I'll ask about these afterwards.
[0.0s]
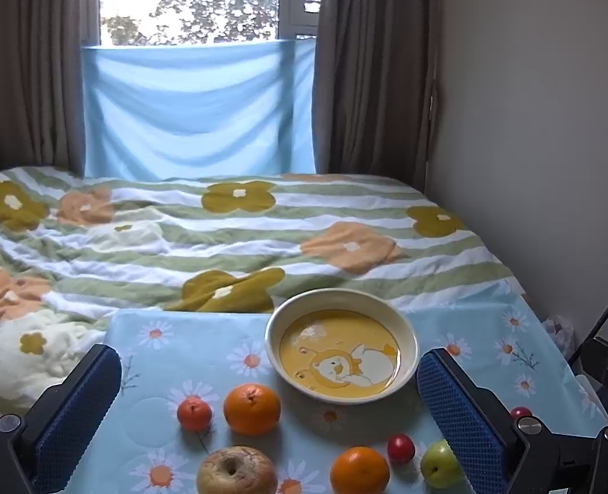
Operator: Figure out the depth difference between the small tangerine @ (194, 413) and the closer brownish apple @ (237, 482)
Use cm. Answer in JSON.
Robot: {"estimate_cm": 8.9}
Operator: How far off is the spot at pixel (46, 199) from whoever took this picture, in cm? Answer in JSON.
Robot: {"estimate_cm": 108.4}
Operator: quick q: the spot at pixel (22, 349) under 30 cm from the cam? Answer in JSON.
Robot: {"estimate": false}
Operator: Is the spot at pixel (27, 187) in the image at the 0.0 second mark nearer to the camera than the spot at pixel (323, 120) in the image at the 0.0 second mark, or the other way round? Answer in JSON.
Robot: {"estimate": "spot at pixel (27, 187) in the image at the 0.0 second mark"}
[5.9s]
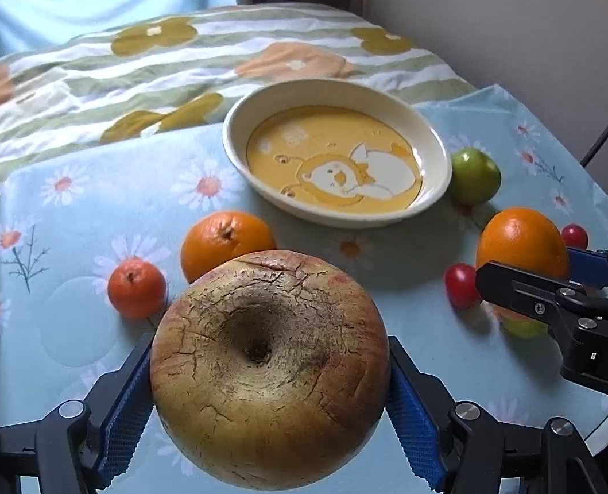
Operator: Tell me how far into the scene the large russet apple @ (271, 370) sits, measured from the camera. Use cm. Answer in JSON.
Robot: {"estimate_cm": 7.8}
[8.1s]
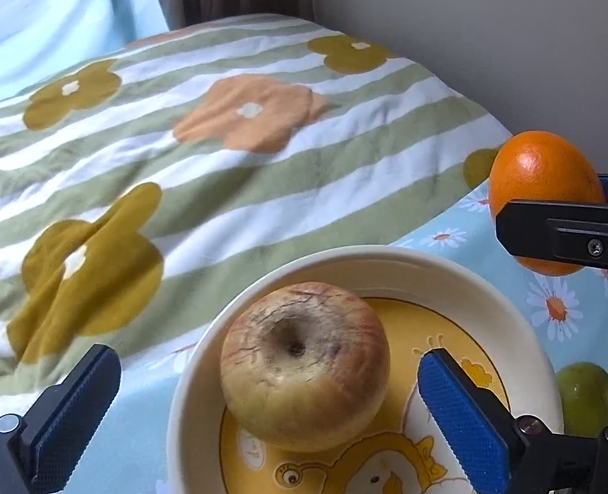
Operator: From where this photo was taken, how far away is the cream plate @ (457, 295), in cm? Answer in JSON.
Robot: {"estimate_cm": 19.0}
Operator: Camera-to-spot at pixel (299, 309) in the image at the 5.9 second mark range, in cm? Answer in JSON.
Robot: {"estimate_cm": 8.6}
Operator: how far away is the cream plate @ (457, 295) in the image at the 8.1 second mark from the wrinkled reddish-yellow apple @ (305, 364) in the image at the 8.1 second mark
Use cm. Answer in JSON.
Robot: {"estimate_cm": 11.2}
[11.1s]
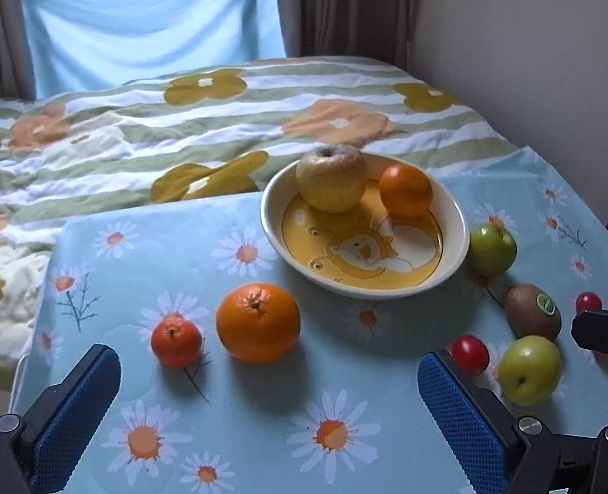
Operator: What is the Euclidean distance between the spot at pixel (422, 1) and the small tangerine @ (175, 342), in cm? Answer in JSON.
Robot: {"estimate_cm": 152.5}
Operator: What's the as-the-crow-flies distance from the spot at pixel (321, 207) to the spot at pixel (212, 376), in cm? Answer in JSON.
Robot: {"estimate_cm": 18.4}
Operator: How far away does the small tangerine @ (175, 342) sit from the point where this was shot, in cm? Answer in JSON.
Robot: {"estimate_cm": 23.3}
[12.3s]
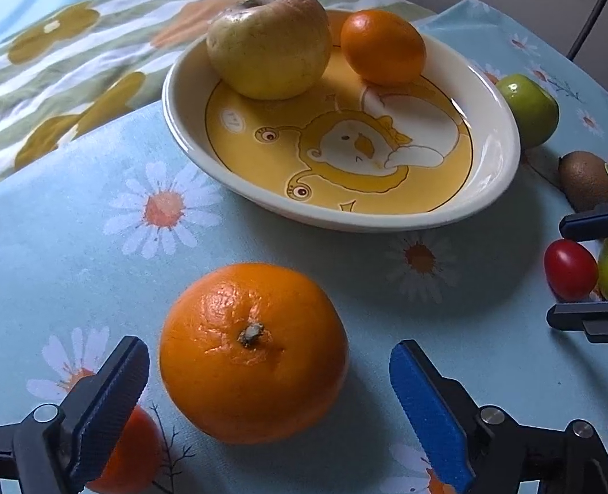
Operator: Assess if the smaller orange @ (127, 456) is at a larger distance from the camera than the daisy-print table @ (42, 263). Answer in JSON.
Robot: {"estimate": false}
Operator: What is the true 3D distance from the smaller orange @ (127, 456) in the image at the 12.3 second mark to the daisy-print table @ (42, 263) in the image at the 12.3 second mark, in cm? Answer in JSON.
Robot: {"estimate_cm": 11.2}
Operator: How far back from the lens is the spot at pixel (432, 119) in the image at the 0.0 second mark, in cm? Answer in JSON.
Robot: {"estimate_cm": 148.6}
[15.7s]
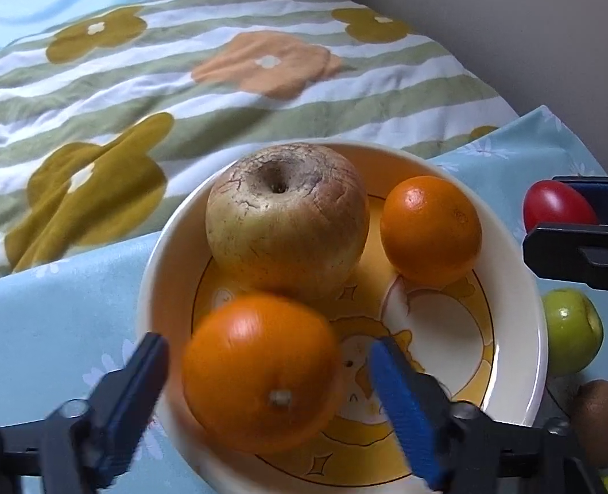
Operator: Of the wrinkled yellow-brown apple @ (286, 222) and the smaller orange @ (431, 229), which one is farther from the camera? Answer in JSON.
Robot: {"estimate": "smaller orange"}
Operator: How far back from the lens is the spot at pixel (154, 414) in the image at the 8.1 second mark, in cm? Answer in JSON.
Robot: {"estimate_cm": 16.3}
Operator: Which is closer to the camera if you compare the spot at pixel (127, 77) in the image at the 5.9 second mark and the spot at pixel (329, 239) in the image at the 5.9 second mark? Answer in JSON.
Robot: {"estimate": "spot at pixel (329, 239) in the image at the 5.9 second mark"}
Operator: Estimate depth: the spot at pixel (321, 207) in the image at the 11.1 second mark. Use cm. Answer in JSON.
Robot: {"estimate_cm": 33.8}
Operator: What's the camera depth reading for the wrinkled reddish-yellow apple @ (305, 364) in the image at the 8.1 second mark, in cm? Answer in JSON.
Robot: {"estimate_cm": 12.2}
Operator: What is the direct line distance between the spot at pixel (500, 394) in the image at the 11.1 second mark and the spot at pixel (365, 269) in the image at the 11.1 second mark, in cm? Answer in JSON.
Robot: {"estimate_cm": 16.3}
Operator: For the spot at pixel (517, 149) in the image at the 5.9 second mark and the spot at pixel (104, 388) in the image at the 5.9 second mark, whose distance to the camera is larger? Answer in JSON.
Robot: {"estimate": "spot at pixel (517, 149) in the image at the 5.9 second mark"}
